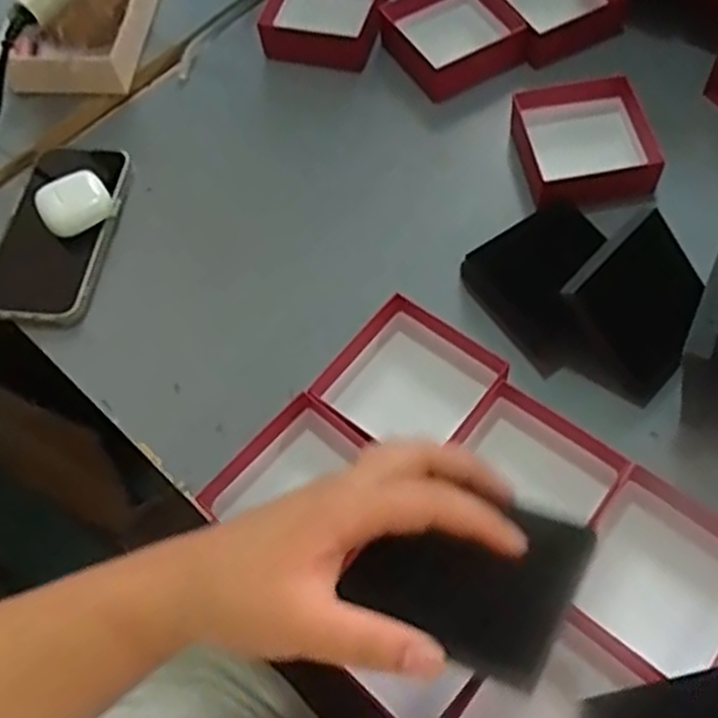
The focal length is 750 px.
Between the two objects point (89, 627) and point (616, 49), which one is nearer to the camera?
point (89, 627)

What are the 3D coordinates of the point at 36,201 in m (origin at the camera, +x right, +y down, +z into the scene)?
(-0.230, -0.113, 0.551)

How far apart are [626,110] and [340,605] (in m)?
0.450

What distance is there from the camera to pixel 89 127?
63.2 cm

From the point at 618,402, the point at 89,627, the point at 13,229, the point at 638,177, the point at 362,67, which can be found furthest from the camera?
the point at 362,67

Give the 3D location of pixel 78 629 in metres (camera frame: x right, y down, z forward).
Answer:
(-0.112, 0.108, 0.312)

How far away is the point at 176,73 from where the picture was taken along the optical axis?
651mm

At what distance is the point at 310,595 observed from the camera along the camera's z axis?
0.288 m

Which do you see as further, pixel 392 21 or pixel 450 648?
pixel 392 21

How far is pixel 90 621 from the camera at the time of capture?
0.314m

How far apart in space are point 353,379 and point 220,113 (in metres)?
0.280

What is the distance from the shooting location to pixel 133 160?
0.596 m

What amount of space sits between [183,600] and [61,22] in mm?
505

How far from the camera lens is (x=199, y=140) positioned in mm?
616

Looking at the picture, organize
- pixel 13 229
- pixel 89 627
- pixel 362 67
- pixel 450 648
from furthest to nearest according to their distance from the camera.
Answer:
pixel 362 67, pixel 13 229, pixel 89 627, pixel 450 648

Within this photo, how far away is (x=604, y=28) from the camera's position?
1.948 ft

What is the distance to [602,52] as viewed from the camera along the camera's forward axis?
0.595 metres

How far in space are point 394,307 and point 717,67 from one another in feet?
1.073

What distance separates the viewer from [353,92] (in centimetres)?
61.6

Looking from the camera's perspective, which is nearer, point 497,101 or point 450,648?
point 450,648

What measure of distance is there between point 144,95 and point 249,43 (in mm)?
101

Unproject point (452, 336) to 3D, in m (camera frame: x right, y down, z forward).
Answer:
(0.062, -0.015, 0.490)

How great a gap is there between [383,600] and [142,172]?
430mm
